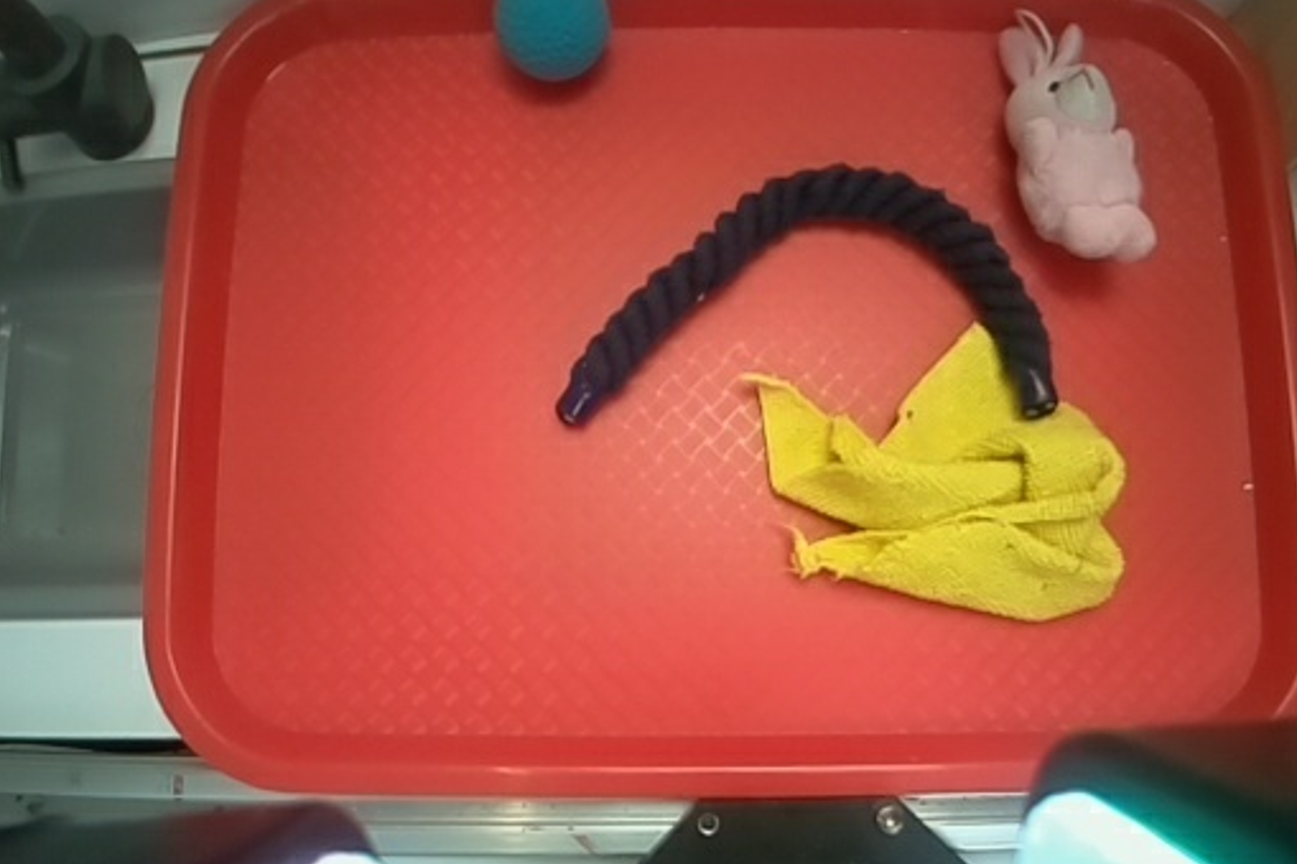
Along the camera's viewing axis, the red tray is 29.6 cm out.
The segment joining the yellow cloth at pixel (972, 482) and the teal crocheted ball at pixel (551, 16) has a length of 21.9 cm.
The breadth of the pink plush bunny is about 3.7 cm.
